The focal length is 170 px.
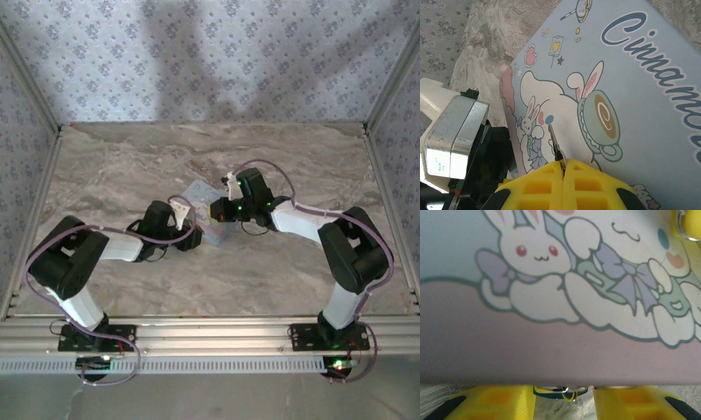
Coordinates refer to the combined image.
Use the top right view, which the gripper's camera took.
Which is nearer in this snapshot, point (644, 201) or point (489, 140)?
point (644, 201)

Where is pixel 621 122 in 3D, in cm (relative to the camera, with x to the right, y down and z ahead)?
(2.8, 0.8, 7.8)

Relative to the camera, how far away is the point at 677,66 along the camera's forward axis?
2.74 inches

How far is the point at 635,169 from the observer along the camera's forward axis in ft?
0.234

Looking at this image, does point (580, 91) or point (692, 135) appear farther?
point (580, 91)

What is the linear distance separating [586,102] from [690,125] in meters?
0.047

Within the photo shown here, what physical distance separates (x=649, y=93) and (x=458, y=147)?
10.0 cm

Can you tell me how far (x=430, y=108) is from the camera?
108 mm

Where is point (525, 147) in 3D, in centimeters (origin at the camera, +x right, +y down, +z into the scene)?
(-2.7, 3.2, 12.9)

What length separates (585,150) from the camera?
90 mm

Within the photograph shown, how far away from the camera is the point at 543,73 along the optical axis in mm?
131

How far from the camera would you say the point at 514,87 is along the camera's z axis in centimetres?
15.6

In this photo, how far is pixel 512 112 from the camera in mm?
152

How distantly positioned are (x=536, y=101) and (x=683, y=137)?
94 millimetres

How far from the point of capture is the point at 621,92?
0.266 ft

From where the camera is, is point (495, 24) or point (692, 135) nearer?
point (692, 135)

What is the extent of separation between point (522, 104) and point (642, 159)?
0.332 feet
